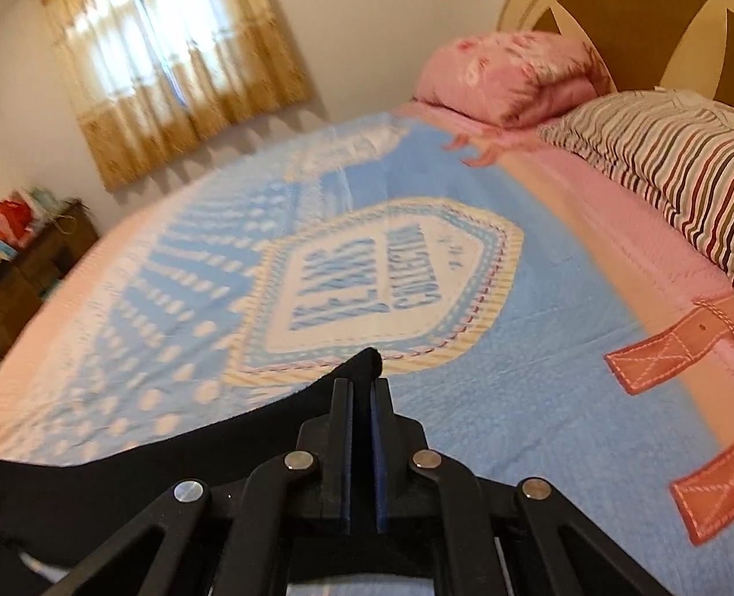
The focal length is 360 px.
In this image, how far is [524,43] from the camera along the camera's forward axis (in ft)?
2.224

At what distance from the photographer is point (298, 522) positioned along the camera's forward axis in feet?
0.212

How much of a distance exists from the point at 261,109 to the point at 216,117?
272 mm

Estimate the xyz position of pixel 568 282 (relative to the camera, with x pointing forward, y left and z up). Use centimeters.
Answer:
(30.6, -19.5, 1.5)

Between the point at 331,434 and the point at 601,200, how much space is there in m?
0.471

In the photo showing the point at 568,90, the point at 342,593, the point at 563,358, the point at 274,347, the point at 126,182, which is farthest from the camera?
the point at 126,182

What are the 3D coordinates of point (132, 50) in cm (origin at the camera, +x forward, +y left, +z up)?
(141.0, 141.1, 151.7)

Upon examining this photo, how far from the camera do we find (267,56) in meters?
1.603

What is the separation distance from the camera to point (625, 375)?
8.19 inches

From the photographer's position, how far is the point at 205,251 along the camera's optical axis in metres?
0.637

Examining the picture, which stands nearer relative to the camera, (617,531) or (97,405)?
(617,531)

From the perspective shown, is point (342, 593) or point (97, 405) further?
point (97, 405)

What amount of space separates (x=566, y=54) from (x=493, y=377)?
34.41 inches

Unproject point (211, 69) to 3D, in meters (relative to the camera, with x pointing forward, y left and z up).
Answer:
(1.596, 0.880, 1.316)

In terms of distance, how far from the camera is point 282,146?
121.1cm

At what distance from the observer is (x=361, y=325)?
1.166 ft

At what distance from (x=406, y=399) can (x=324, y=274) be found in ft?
0.719

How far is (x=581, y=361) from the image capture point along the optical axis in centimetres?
23.6

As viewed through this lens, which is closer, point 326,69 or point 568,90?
point 568,90

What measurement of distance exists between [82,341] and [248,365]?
47.2cm

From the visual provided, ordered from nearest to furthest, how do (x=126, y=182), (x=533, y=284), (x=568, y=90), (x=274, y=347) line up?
(x=533, y=284)
(x=274, y=347)
(x=568, y=90)
(x=126, y=182)

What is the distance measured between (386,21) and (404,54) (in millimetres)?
235

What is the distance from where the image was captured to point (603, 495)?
0.492 feet
